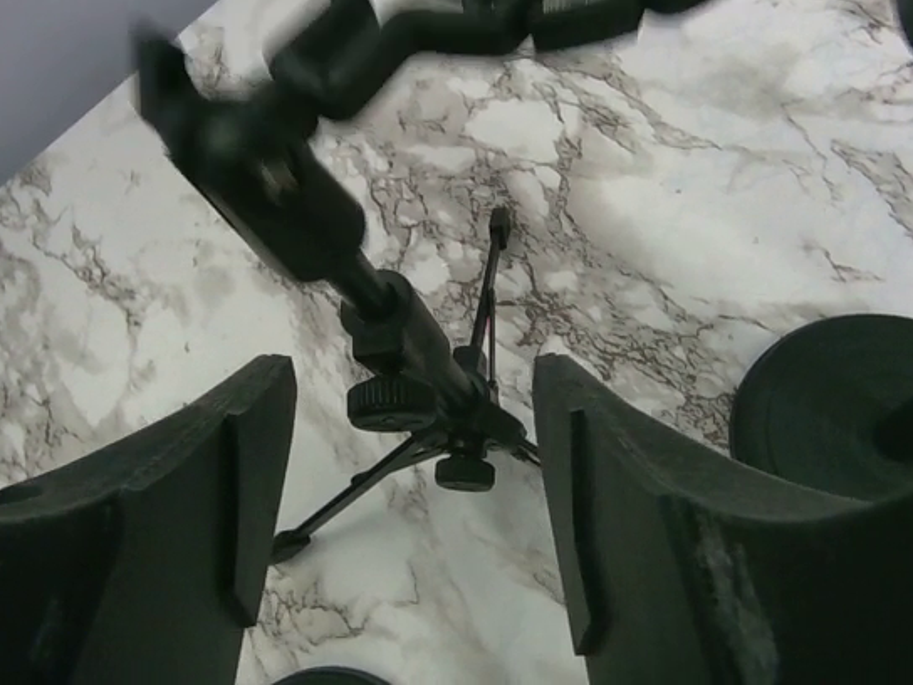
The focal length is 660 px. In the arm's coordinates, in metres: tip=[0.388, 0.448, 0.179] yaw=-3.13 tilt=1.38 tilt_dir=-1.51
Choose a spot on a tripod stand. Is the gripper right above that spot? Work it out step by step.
Tripod stand: at (386, 403)
Going straight down, the gripper lands at: (437, 403)
Offset right in the image: about -0.010 m
Offset up in the image: about -0.003 m
Image right, in the arm's axes = (cos(yaw), sin(yaw)) = (cos(-3.13), sin(-3.13)) = (-1.000, -0.012)
Image up, in the arm's axes = (-sin(yaw), cos(yaw)) = (0.012, -1.000)
Move = offset right * image right + offset up * image up = -0.010 * (-1.000, -0.012) + (-0.003) * (0.012, -1.000) = (0.010, 0.003) m
Goal = tip + move = (0.388, 0.448) + (0.010, 0.003) = (0.398, 0.451) m
Distance to move = sqrt(0.010^2 + 0.003^2) = 0.010 m
Lined up (within 0.02 m)? 0.010 < 0.02, so yes
